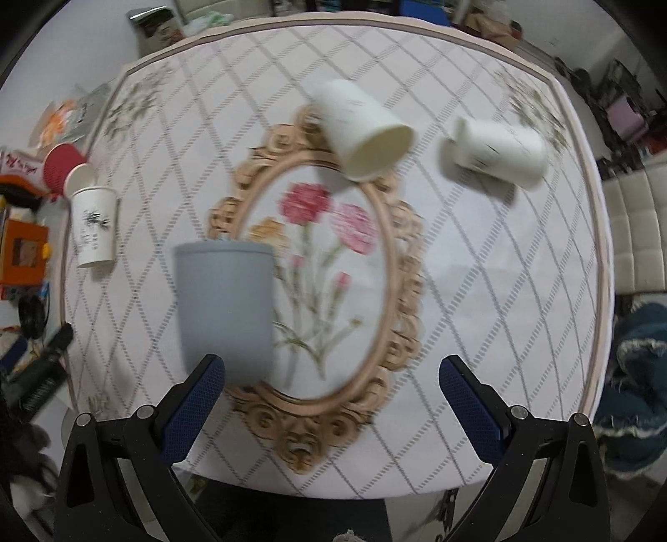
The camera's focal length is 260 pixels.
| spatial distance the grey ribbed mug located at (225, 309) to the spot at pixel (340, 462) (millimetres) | 201 |
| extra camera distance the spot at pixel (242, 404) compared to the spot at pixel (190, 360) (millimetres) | 69 |
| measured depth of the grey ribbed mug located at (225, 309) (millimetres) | 159 |
